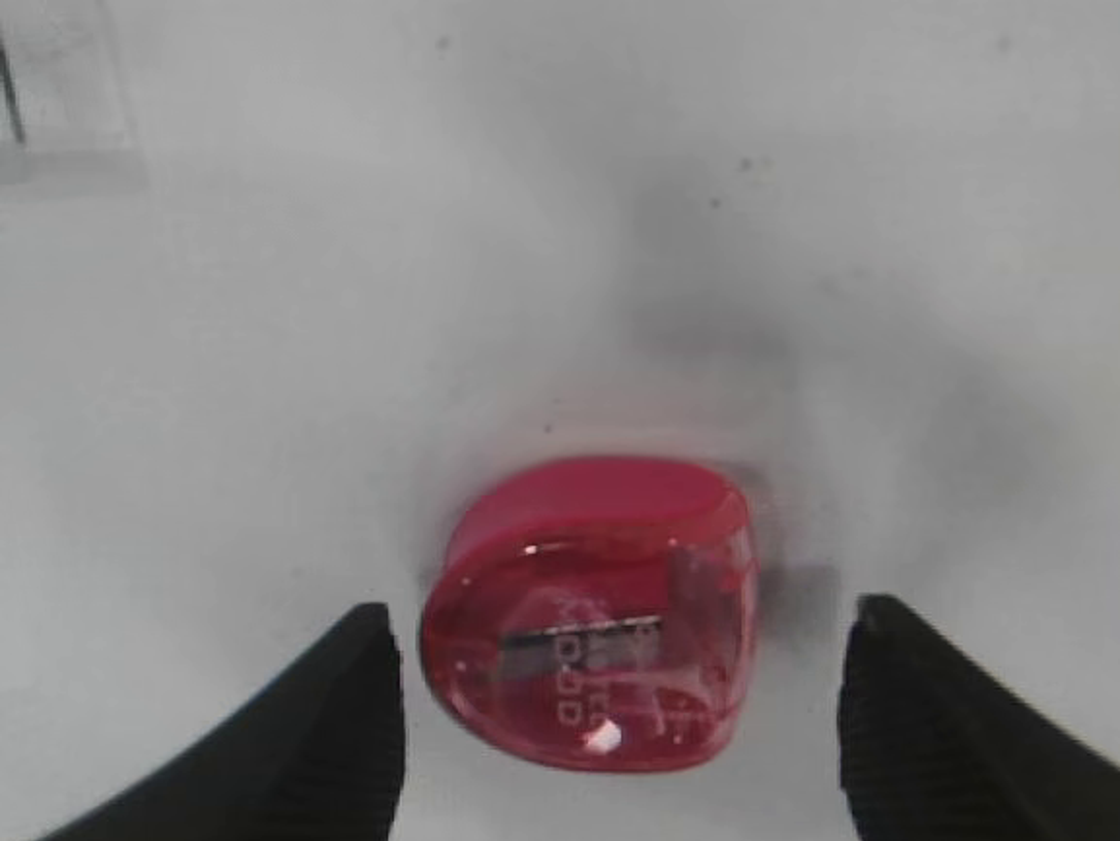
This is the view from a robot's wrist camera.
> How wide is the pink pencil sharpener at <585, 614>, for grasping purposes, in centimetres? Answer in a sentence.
The pink pencil sharpener at <585, 614> has a width of 3.9 cm.
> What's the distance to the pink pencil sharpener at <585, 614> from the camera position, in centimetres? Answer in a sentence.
The pink pencil sharpener at <585, 614> appears at a camera distance of 11.1 cm.
